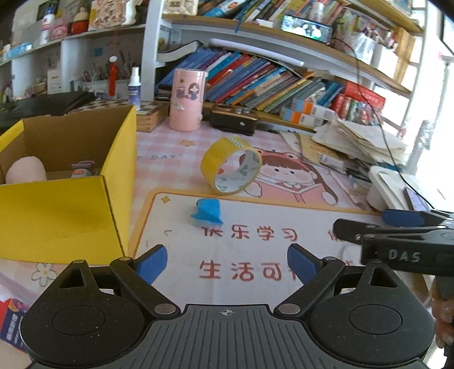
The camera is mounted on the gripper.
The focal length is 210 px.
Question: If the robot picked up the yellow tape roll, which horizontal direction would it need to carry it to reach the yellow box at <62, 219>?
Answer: Left.

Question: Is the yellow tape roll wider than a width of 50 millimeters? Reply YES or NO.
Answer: YES.

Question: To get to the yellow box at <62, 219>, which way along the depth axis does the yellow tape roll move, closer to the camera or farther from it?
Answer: Closer.

